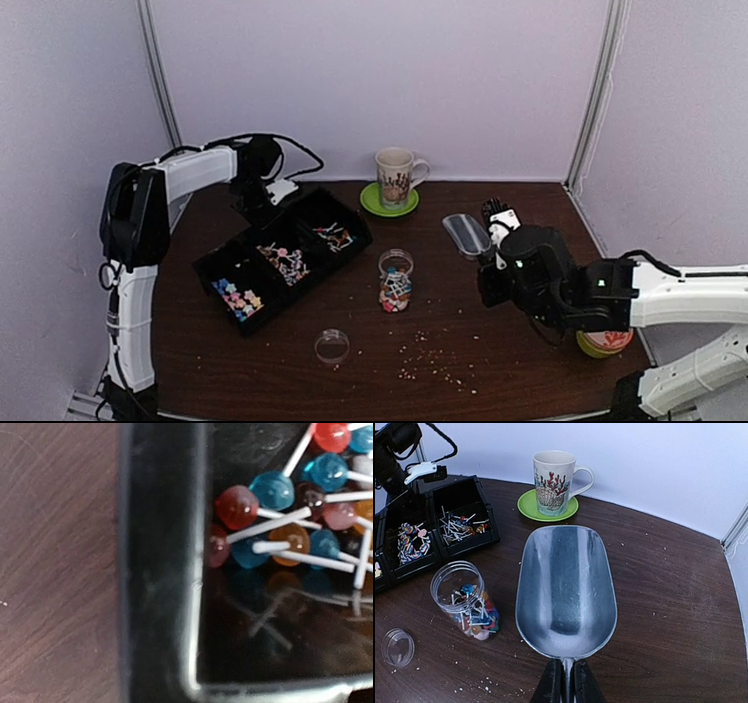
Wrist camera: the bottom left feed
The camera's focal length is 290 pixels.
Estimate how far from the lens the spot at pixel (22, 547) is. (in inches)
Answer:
Roughly 5.5 in
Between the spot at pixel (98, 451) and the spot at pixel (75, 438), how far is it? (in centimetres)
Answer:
Roughly 1.5 cm
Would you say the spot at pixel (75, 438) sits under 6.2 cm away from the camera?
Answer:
No
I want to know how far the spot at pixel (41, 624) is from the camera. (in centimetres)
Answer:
Roughly 14.6 cm
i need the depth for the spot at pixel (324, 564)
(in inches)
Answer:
Roughly 4.2 in
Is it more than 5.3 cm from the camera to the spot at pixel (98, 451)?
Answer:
Yes
